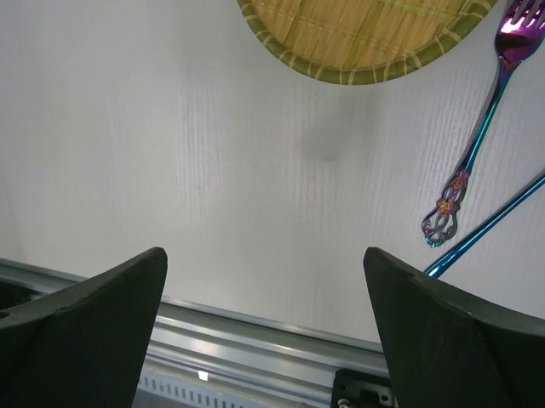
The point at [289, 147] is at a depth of 275 millimetres.
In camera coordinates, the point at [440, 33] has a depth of 206 millimetres.
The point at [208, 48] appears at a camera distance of 266 millimetres.
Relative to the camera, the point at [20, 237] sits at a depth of 415 millimetres.
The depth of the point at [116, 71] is 297 millimetres.
